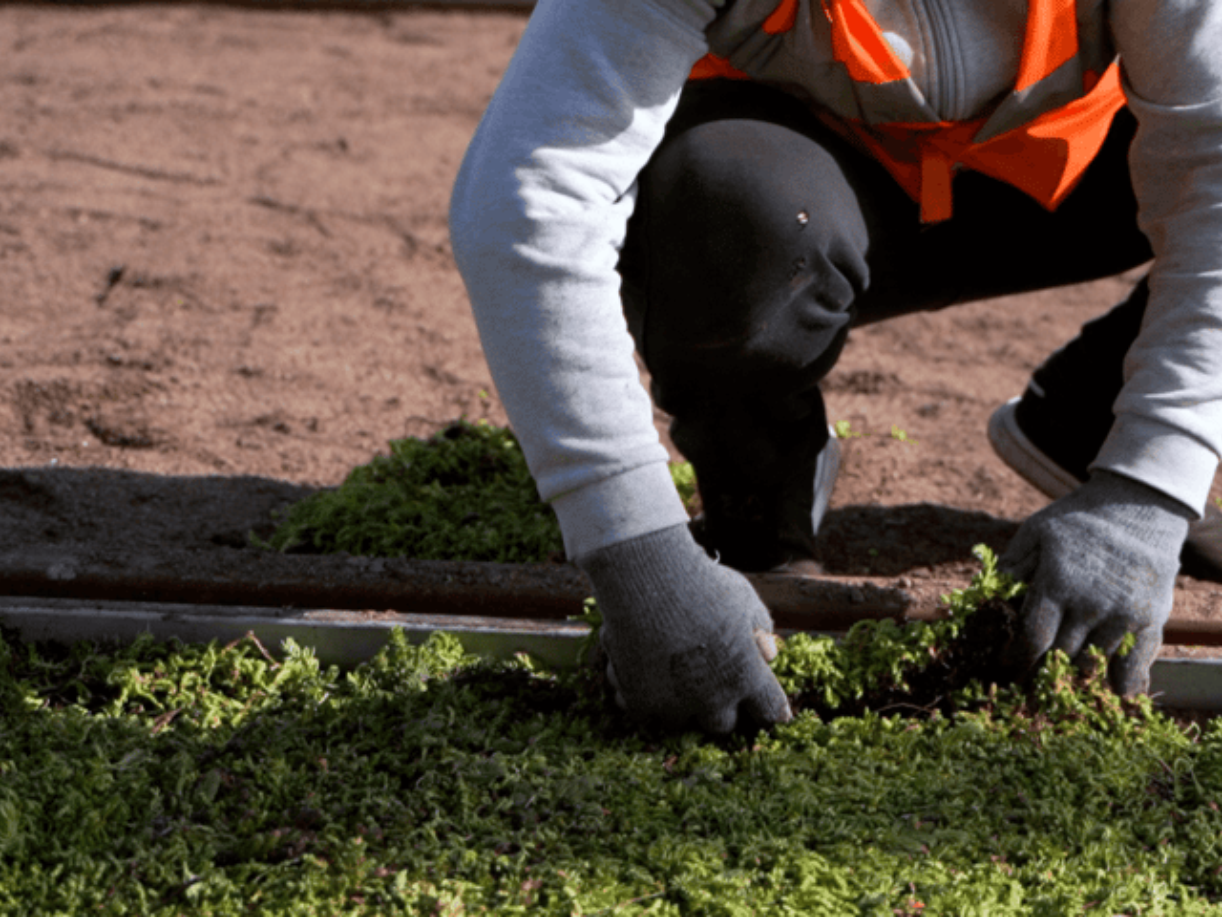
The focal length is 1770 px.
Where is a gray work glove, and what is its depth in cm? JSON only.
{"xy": [1098, 575], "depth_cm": 124.1}
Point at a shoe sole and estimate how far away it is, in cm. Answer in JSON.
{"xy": [825, 478], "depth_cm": 160.9}
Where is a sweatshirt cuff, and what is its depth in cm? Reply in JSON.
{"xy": [619, 509], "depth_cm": 118.3}
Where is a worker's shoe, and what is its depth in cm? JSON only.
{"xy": [1054, 480], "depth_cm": 162.0}
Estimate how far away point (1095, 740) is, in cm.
125.7
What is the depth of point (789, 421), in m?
1.483
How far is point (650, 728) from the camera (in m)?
1.256
